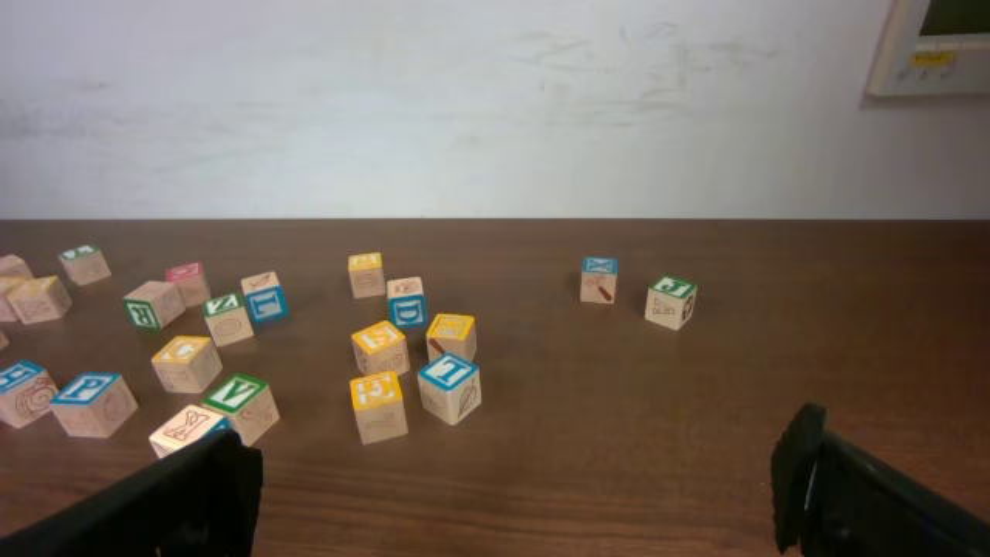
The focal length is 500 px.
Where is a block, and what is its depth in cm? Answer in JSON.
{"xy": [449, 378], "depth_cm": 32.5}
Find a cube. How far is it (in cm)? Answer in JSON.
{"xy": [95, 403], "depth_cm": 32.3}
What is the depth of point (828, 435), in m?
0.084
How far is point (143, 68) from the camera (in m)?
0.579
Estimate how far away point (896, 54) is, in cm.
49.8
